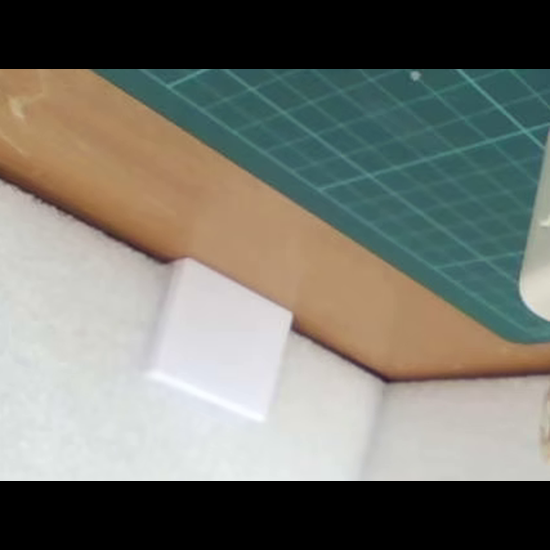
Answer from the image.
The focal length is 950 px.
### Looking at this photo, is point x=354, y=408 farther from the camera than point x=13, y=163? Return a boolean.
true

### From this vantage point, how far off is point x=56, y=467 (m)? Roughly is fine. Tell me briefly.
I'd estimate 0.47 m.

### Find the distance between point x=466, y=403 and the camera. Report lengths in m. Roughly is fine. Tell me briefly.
Approximately 0.55 m.

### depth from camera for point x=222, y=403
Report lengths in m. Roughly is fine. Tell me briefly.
Maybe 0.52 m.

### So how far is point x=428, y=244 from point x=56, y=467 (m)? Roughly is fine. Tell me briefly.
Around 0.21 m, point to point.

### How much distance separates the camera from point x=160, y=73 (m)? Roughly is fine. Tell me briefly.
0.36 m from the camera.

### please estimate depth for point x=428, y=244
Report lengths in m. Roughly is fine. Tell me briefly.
Its depth is about 0.42 m.

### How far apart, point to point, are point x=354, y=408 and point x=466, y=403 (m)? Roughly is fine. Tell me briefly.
Close to 0.08 m.

